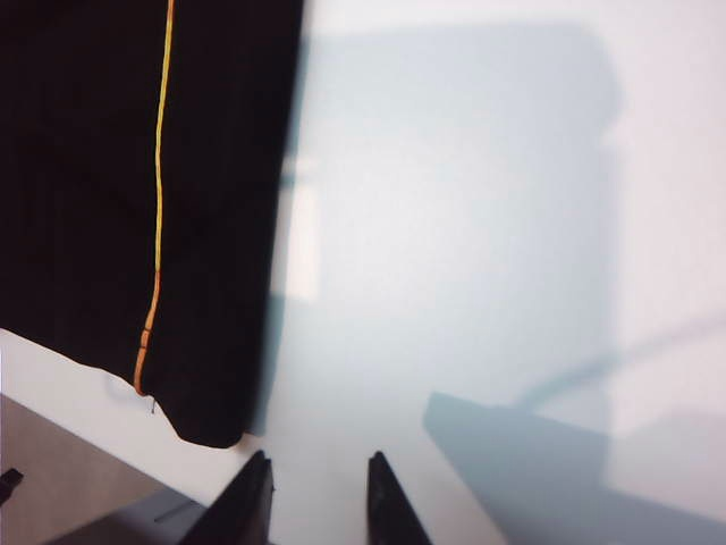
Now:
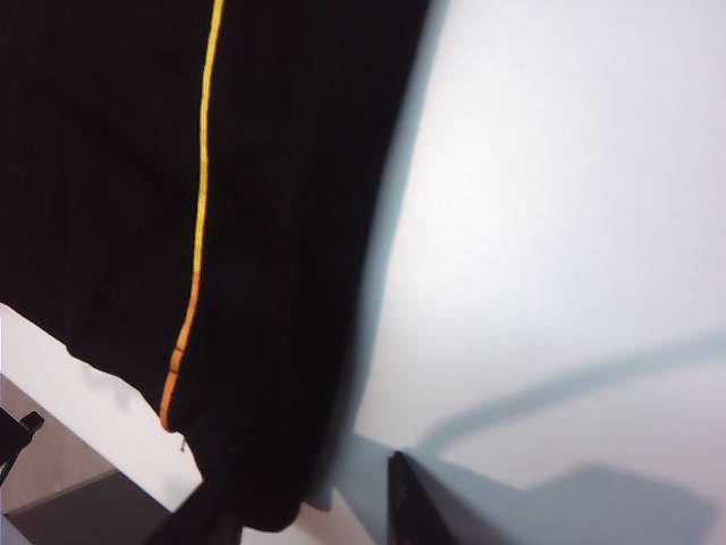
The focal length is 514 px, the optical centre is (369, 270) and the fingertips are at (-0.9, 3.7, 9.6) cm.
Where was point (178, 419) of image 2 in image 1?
[148, 382]
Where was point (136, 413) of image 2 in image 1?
[123, 400]
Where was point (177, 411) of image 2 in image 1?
[147, 376]
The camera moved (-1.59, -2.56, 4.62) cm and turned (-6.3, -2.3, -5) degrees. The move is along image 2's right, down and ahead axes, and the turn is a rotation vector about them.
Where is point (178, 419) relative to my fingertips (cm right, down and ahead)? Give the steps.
In image 1: (148, 382)
Lens distortion: small
Without the rotation = (148, 382) rotated by (6.3, 2.3, 5) degrees = (169, 305)
Disparity in y = 305 - 419 = -114 px
Pixels from centre = 305 - 270 = 35 px
Depth = (focal length * move down - pixels from centre * move ahead) / disparity = (514 * (-2.56) - 35 * 4.62) / (-114) = (-1315.84 - 161.7) / (-114) = -1477.54 / (-114) = 13.0 cm
Right of the camera = (x - centre x) * depth / focal length = (178 - 369) * 13.0 / 514 = -4.8 cm
Down from the camera = (y - centre y) * depth / focal length = (419 - 270) * 13.0 / 514 = 3.8 cm
Offset = (right, down, depth) - fingertips = (-4.8, 3.8, 13.0) - (-0.9, 3.7, 9.6) = (-3.9, 0.1, 3.4) cm
Between the fingers? no
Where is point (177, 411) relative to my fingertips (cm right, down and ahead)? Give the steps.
In image 1: (147, 376)
Lens distortion: small
Without the rotation = (147, 376) rotated by (6.3, 2.3, 5) degrees = (168, 299)
Disparity in y = 299 - 411 = -112 px
Pixels from centre = 299 - 270 = 29 px
Depth = (focal length * move down - pixels from centre * move ahead) / disparity = (514 * (-2.56) - 29 * 4.62) / (-112) = (-1315.84 - 133.98) / (-112) = -1449.82 / (-112) = 12.9 cm
Right of the camera = (x - centre x) * depth / focal length = (177 - 369) * 12.9 / 514 = -4.8 cm
Down from the camera = (y - centre y) * depth / focal length = (411 - 270) * 12.9 / 514 = 3.5 cm
Offset = (right, down, depth) - fingertips = (-4.8, 3.5, 12.9) - (-0.9, 3.7, 9.6) = (-3.9, -0.2, 3.3) cm
Between the fingers? no
